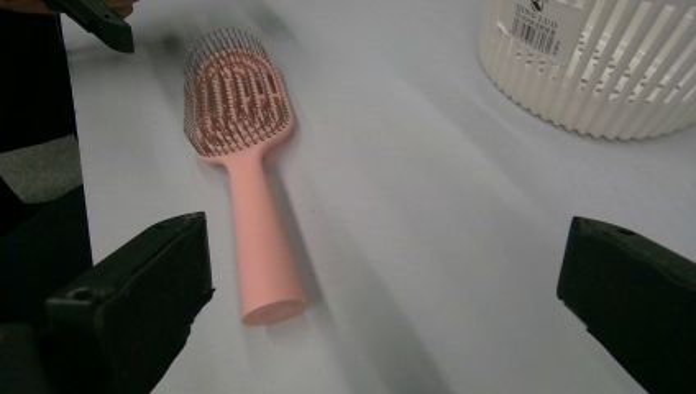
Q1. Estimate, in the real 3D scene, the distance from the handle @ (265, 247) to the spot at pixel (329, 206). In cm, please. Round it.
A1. The distance is about 5 cm.

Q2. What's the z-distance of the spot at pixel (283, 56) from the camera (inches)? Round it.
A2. The camera is 12 in from the spot at pixel (283, 56).

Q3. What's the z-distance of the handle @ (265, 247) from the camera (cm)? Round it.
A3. Around 17 cm.

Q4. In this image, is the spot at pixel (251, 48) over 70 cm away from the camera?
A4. Nope

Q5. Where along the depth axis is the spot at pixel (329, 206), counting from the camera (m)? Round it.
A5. Approximately 0.21 m.

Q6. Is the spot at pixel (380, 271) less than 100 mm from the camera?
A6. Nope

